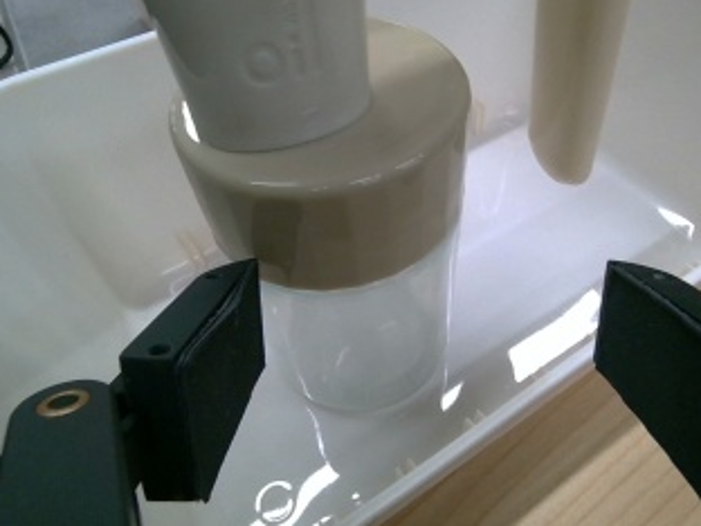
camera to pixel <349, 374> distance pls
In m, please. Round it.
0.14 meters
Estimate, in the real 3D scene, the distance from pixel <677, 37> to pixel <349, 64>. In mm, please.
167 millimeters
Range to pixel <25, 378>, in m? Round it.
0.10 meters
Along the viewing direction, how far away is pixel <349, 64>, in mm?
83 millimeters
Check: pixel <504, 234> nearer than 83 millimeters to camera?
No
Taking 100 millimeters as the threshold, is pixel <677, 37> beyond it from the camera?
Yes
